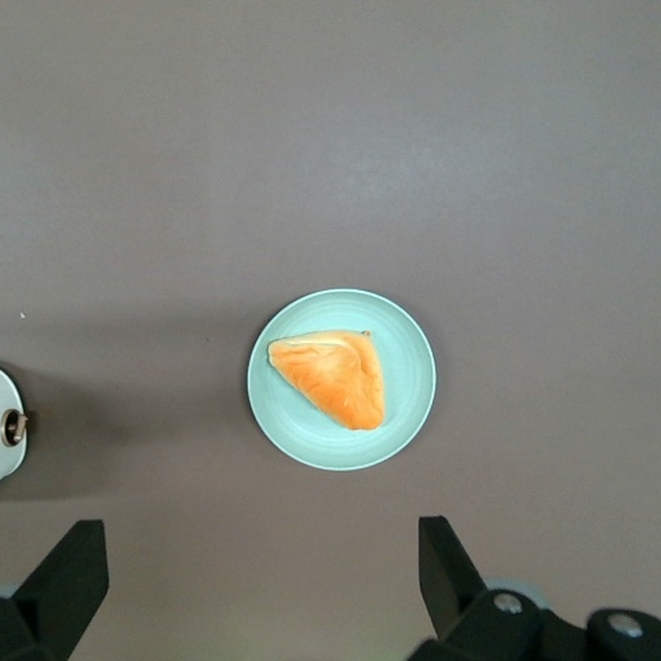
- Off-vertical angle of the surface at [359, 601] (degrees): 90
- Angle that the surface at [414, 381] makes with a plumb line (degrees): 78
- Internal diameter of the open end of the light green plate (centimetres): 18.4
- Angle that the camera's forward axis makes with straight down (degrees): 10
